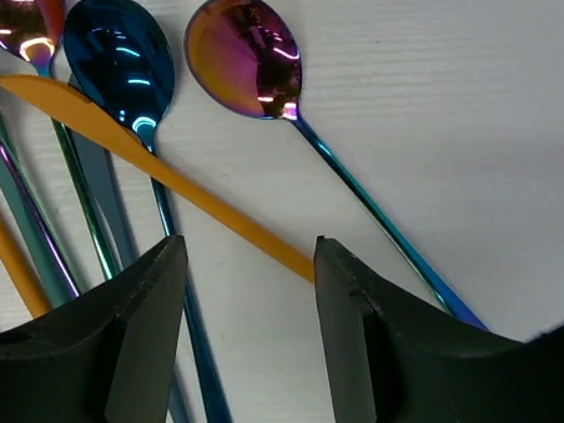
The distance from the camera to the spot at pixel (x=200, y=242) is 214mm.
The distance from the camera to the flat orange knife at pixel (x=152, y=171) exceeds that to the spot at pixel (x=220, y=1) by 33mm.
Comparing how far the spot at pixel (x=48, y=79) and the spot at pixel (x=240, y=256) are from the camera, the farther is the spot at pixel (x=240, y=256).
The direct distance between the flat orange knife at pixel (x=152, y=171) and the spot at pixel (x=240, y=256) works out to 53mm.
